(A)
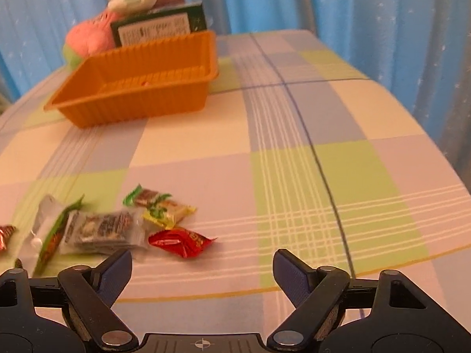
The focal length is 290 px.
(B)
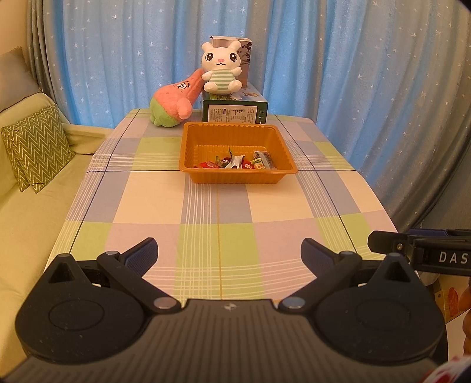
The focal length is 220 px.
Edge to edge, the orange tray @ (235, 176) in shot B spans 28 cm.
